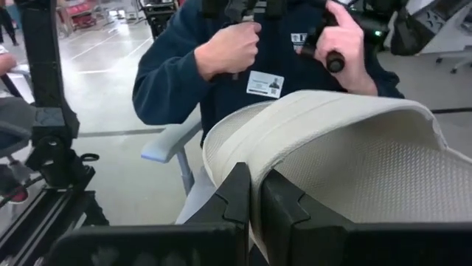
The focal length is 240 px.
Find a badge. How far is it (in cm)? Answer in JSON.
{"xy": [265, 83], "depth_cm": 64.8}
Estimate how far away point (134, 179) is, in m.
1.672
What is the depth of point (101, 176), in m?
1.713
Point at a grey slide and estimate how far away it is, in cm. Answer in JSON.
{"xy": [346, 154], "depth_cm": 14.0}
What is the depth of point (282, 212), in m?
0.067
